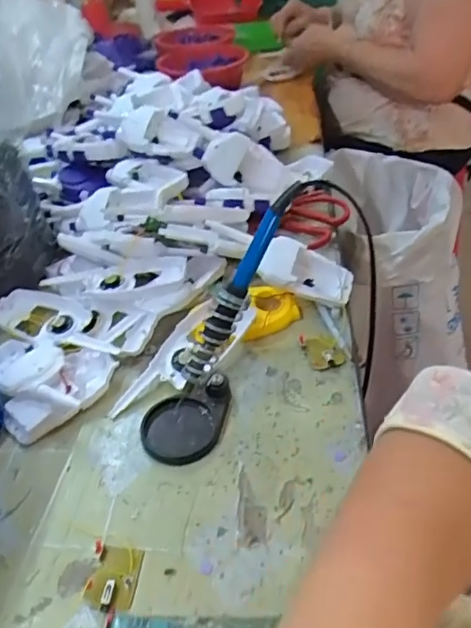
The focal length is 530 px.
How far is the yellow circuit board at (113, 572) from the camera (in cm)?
36.9
